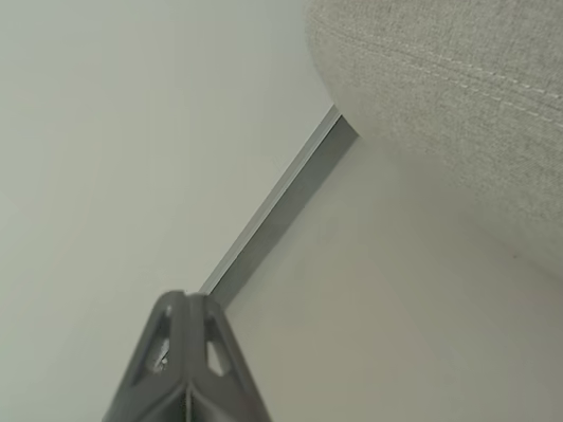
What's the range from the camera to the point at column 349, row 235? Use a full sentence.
The distance from the camera to the point at column 349, row 235 is 785 mm.

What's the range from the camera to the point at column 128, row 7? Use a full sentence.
The distance from the camera to the point at column 128, row 7 is 627 mm.

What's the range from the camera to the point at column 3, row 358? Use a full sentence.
The distance from the camera to the point at column 3, row 358 is 757 mm.

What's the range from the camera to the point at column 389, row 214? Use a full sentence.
The distance from the camera to the point at column 389, row 214 is 746 mm.

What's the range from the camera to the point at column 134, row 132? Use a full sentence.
The distance from the camera to the point at column 134, row 132 is 690 mm.

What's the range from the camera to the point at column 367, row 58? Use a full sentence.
The distance from the camera to the point at column 367, row 58 is 337 mm.

